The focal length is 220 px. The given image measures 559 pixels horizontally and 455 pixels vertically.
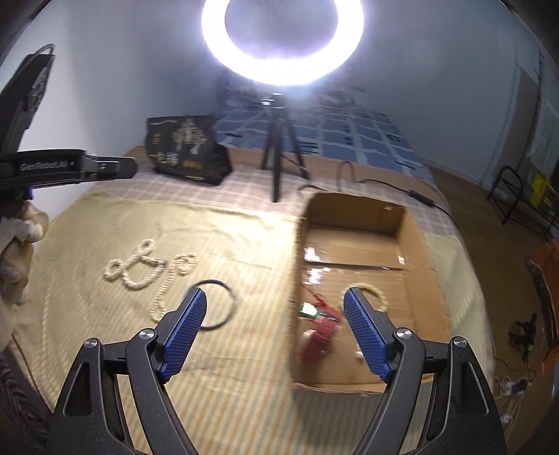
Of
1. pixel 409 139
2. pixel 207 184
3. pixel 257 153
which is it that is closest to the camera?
pixel 207 184

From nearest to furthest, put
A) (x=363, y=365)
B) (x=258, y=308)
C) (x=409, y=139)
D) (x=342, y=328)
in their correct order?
(x=363, y=365)
(x=342, y=328)
(x=258, y=308)
(x=409, y=139)

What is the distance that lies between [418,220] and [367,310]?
15.22 inches

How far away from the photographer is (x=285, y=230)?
0.345 metres

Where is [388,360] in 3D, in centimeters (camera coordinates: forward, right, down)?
(6.3, 4.3, 4.9)

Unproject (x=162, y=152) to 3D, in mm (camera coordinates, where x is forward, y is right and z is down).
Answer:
(442, -272, -192)

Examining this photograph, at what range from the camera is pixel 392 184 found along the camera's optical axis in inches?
18.33

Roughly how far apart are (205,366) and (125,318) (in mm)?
134

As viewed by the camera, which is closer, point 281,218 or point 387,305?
point 387,305

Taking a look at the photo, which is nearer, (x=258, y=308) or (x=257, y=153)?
(x=258, y=308)

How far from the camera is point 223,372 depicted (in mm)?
194

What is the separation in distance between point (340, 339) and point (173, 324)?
0.199 meters

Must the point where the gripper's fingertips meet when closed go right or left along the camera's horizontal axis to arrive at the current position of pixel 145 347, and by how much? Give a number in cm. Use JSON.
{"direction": "left", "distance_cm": 5.1}

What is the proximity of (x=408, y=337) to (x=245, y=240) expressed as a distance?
0.282 m

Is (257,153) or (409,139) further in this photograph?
(409,139)

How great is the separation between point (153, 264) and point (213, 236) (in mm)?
107

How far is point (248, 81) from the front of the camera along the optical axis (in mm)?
912

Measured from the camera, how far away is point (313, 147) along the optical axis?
0.633m

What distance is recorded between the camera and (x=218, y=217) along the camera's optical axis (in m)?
0.364

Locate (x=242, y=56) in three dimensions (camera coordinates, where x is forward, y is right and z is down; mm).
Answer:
(272, -55, -298)

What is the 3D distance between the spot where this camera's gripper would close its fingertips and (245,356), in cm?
13.3

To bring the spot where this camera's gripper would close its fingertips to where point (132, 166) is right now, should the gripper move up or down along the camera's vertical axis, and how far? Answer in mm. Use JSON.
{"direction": "up", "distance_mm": 95}

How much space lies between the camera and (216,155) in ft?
1.334

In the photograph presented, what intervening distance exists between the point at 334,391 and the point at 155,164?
0.573m

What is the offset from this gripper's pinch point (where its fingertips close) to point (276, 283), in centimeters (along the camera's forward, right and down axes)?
(14.8, 0.1, 3.1)

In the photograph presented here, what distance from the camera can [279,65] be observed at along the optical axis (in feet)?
0.919

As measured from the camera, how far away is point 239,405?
6.61 inches
